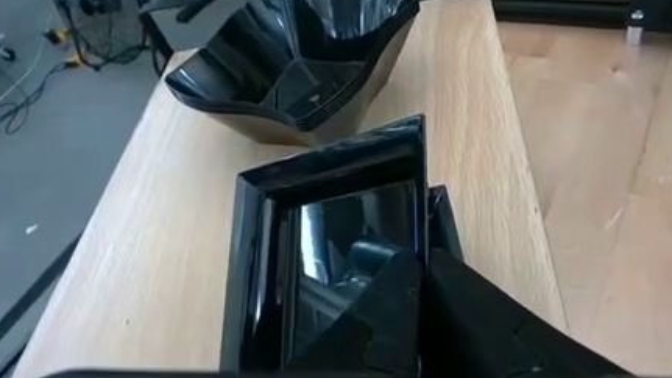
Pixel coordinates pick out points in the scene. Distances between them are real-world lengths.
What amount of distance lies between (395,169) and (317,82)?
14.0 centimetres

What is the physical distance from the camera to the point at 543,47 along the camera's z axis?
1.505 feet

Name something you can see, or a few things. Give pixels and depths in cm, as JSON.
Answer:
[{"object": "shelf", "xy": [156, 230], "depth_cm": 22.1}]

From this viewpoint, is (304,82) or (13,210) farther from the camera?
(13,210)

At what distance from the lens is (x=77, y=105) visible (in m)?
2.612

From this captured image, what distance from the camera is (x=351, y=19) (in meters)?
0.248

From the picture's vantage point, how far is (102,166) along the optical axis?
2.196 metres

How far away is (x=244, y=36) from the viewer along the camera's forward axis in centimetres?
25.1

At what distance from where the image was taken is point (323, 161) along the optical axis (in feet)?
0.429

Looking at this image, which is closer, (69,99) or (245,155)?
(245,155)

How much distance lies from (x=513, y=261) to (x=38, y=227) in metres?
2.254

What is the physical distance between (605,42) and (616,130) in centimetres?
11.5

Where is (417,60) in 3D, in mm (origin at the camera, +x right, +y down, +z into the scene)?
(41, -64, 251)

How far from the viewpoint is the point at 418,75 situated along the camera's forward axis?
0.242 meters

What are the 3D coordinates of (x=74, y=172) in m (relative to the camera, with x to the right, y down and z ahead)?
(-1.125, -0.071, 2.227)

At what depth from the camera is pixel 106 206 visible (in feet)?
0.787

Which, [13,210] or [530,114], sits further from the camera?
[13,210]

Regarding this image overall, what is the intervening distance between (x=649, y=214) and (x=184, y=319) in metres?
0.292
